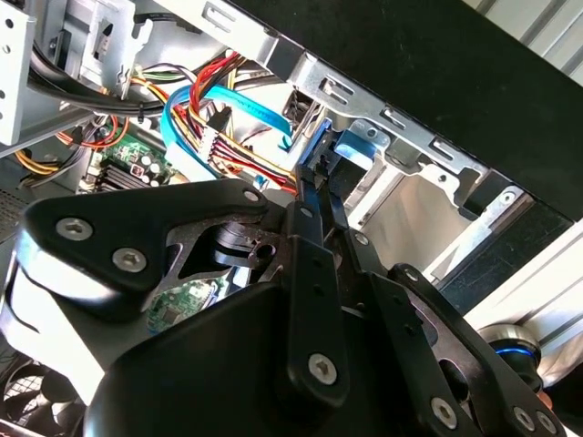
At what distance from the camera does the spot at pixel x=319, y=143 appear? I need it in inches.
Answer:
The camera is 6 inches from the spot at pixel x=319, y=143.
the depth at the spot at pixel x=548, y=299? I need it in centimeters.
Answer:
Close to 36 centimeters.
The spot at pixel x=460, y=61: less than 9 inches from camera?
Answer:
Yes.
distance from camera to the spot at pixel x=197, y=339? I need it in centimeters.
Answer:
I'd estimate 7 centimeters.
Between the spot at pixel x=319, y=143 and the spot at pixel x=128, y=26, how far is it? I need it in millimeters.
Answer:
Approximately 160 millimeters.
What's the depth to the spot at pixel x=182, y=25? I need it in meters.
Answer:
Depth: 0.27 meters.
